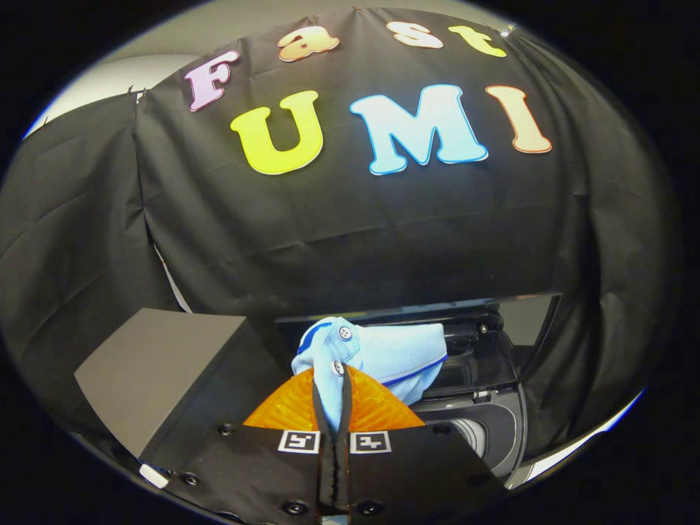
- distance from camera to the surface at (387, 275) (inches): 31.5
- the surface at (493, 266) range from camera (inches): 27.7
- range to the surface at (379, 294) (inches): 33.0
- the surface at (208, 405) depth value (inches): 7.7
- nearer item, the surface at (295, 235) vs the surface at (328, 146): surface at (328, 146)
- the surface at (400, 253) depth (from camera) (inches): 29.7
